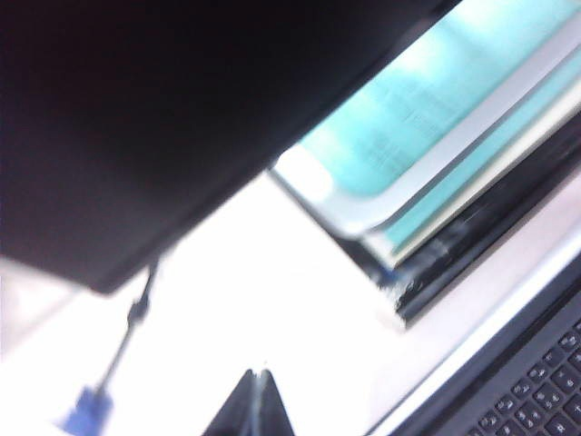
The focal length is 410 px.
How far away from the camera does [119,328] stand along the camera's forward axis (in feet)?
1.214

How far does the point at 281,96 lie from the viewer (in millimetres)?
174

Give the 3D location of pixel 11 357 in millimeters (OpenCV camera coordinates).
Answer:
(-260, 125, 373)

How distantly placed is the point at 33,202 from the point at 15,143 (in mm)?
24

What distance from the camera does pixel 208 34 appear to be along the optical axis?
0.128 m

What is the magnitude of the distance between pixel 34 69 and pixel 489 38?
1.027ft

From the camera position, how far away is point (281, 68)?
16.2cm

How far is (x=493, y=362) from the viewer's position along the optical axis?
0.310 m

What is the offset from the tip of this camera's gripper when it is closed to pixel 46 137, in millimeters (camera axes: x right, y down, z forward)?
(-61, -61, 21)

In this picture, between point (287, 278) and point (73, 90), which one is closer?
point (73, 90)

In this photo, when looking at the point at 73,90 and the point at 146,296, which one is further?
the point at 146,296

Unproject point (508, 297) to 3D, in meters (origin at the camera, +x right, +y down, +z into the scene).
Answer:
(0.170, 0.063, 0.335)

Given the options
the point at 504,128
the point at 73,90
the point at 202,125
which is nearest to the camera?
the point at 73,90

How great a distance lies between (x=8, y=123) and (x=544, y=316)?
1.151 ft

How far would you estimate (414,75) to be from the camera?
0.309 metres

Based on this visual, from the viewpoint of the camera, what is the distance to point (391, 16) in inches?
7.40

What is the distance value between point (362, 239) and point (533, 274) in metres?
0.149

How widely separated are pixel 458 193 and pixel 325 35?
0.171m

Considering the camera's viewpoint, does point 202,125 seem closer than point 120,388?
Yes

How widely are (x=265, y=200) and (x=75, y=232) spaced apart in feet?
0.832

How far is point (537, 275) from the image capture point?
33.8 cm

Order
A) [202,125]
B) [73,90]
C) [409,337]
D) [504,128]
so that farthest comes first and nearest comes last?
[409,337], [504,128], [202,125], [73,90]

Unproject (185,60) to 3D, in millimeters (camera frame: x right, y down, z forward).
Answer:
(-35, -49, 129)

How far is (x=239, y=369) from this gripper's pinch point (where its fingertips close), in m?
0.267

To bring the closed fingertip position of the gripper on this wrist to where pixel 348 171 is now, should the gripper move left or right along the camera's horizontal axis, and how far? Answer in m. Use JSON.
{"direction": "right", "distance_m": 0.044}

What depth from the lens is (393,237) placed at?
0.885 ft

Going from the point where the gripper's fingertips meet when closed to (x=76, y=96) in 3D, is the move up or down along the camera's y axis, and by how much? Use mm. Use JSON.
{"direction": "up", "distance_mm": 71}
